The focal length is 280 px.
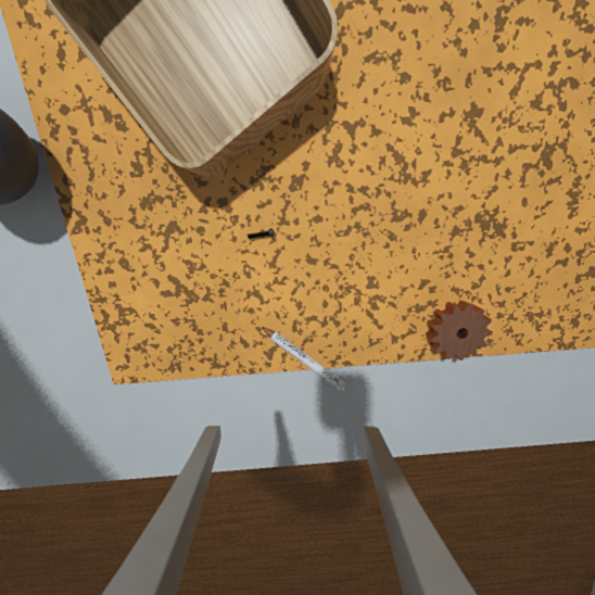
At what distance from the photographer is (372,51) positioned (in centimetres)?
19.1

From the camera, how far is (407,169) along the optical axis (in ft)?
0.693

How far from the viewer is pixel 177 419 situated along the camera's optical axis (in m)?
0.271

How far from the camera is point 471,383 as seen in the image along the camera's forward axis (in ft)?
0.865

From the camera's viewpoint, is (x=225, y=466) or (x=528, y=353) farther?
(x=225, y=466)

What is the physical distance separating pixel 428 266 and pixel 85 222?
27.4cm

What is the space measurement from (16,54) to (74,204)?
0.317 feet

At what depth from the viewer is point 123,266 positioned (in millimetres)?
228

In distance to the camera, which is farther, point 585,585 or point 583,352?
point 585,585

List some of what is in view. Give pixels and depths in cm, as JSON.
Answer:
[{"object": "tray", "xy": [205, 64], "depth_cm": 18.9}, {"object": "bolt", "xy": [261, 233], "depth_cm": 21.8}, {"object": "pen", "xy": [305, 358], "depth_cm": 24.3}, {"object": "gear", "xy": [467, 333], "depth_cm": 23.4}]

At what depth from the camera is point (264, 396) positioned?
26.5 cm

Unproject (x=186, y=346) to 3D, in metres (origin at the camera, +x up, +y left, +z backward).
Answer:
(-0.044, 0.099, -0.248)

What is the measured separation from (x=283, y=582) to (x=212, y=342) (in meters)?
1.935

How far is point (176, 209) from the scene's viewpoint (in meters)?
0.217

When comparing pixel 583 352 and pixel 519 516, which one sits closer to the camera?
pixel 583 352

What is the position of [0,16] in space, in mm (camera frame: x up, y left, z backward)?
(184, 195, -185)

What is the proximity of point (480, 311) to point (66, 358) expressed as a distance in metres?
0.359

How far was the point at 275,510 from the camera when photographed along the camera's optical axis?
4.439 ft
